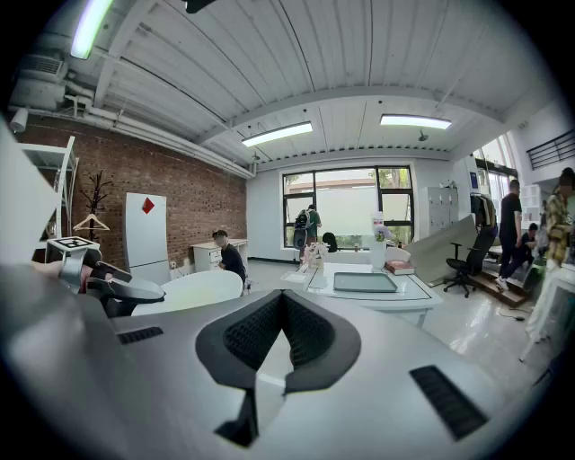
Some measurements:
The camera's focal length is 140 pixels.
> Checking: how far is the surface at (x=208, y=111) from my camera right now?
about 1.54m
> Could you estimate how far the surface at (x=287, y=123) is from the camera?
about 2.13m
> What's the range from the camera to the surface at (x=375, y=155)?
about 2.75m
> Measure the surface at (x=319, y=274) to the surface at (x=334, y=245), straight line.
about 2.59m
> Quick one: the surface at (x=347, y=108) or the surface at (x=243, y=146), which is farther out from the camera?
the surface at (x=243, y=146)
